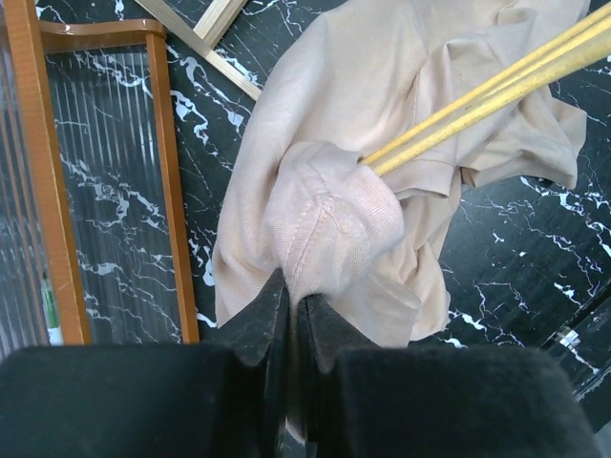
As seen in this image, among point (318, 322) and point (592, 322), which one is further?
point (592, 322)

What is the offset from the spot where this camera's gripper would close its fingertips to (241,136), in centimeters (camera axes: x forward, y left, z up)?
(27.5, 6.3, 12.6)

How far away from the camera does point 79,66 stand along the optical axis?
422 millimetres

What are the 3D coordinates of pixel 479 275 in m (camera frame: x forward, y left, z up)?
(0.433, -0.211, -0.051)

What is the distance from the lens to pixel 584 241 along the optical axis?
1.373 feet

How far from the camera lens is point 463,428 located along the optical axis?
1.15 inches

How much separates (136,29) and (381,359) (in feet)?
1.430

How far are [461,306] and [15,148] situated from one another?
467 millimetres

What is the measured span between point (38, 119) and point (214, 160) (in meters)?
0.183

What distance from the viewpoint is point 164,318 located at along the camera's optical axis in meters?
0.468

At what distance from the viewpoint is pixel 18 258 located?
30.9cm

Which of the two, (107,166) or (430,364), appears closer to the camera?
(430,364)

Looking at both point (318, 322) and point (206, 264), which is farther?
point (206, 264)

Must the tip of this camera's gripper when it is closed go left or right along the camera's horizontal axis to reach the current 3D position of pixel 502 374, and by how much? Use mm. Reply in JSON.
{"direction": "right", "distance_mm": 19}

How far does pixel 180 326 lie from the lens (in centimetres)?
46.8

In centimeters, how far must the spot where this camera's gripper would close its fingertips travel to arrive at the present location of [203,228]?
31.8

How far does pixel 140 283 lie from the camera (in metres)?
0.463

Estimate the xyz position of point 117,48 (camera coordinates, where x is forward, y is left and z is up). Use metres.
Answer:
(0.415, 0.202, 0.206)

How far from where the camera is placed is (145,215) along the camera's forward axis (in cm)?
44.7

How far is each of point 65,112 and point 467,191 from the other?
1.544ft

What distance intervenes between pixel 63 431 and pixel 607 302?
556 millimetres

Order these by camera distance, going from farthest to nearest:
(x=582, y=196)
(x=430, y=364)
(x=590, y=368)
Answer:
(x=590, y=368) → (x=582, y=196) → (x=430, y=364)

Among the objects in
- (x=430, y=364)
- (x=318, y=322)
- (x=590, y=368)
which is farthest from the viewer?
(x=590, y=368)

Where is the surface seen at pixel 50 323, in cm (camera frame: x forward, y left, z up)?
(30.4, 20.4, -7.6)

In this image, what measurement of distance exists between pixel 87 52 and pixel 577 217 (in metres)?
0.582

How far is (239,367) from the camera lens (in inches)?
1.68

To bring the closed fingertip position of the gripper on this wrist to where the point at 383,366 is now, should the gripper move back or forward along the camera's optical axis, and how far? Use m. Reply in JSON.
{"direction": "back", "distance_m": 0.117}
